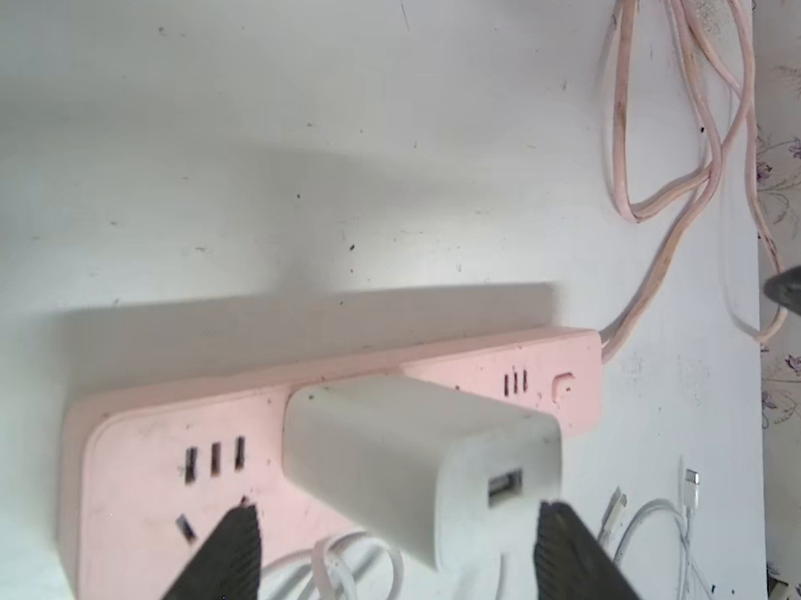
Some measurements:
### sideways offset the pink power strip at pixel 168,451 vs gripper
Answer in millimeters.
About 56 millimeters to the left.

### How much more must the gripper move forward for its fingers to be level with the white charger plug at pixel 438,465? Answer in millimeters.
Around 17 millimeters forward.

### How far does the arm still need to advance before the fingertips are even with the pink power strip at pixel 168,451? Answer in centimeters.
It's 3.2 centimeters.

